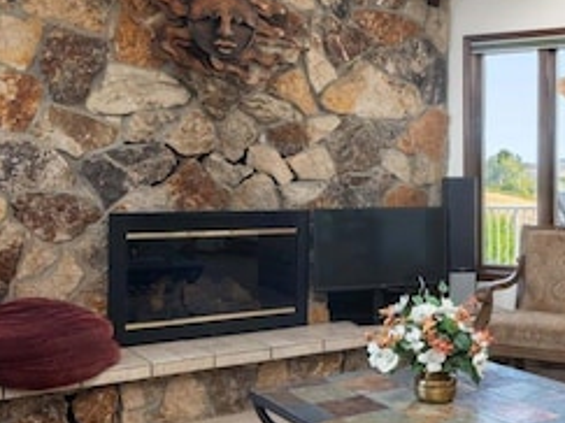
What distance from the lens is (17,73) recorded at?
4.22 metres

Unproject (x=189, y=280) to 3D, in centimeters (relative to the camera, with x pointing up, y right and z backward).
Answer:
(-39, -50, -458)

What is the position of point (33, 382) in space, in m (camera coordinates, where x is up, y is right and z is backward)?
(-0.76, -1.07, -3.71)

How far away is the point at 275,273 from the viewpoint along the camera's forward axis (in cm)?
481

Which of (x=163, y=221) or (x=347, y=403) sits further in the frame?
(x=163, y=221)

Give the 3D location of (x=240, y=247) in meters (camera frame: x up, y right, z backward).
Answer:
(-0.21, -0.22, -4.69)

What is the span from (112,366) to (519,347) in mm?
2178

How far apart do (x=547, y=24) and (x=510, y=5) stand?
0.31m

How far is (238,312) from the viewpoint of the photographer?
15.4 feet

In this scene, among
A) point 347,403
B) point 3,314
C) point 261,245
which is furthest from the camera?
point 261,245

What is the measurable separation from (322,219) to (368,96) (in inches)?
38.1

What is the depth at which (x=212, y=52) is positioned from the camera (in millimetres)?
4510

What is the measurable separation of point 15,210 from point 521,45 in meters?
3.27

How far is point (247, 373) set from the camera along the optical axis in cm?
444

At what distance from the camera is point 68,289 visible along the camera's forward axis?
14.2ft

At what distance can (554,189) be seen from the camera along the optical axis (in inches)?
201

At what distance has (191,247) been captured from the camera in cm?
456

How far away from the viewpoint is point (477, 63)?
535 cm

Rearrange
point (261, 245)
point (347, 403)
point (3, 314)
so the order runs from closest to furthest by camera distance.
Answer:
1. point (347, 403)
2. point (3, 314)
3. point (261, 245)

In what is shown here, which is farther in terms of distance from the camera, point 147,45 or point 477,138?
point 477,138

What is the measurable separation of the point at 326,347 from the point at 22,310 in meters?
1.57

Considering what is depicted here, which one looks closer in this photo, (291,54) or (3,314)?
(3,314)

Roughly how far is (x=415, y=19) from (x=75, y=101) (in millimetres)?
2352
